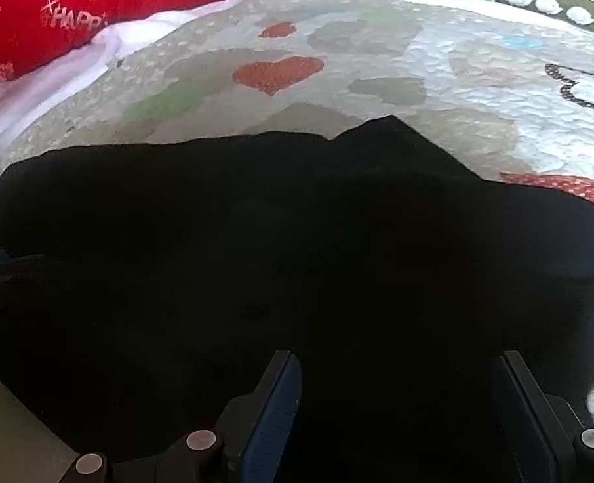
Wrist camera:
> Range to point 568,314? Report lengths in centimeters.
12.3 cm
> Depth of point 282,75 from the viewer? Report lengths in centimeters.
37.0 cm
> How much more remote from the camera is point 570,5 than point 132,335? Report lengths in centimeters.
26.8 cm
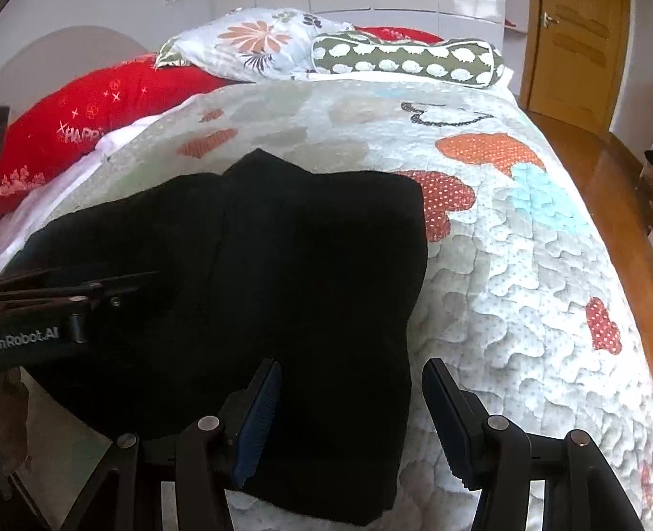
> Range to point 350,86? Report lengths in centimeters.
44.5 cm
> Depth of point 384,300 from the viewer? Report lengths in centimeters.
13.5 cm
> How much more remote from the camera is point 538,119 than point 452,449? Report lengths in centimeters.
169.3 cm
